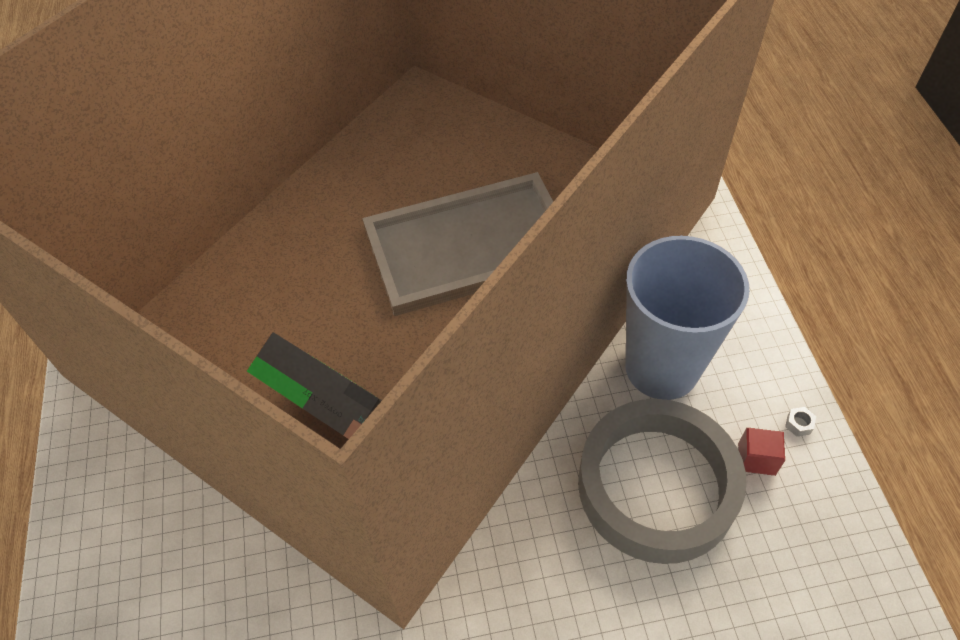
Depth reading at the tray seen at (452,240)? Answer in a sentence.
The z-distance from the camera to the tray seen at (452,240) is 0.631 meters.

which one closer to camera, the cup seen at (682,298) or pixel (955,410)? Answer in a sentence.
Depth-wise, of the cup seen at (682,298) and pixel (955,410), the nearer is the cup seen at (682,298).

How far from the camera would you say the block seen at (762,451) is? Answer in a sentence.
Seen from the camera, the block seen at (762,451) lies at a depth of 0.506 meters.

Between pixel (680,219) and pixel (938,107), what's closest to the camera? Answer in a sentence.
For pixel (680,219) versus pixel (938,107), closer to the camera is pixel (680,219).

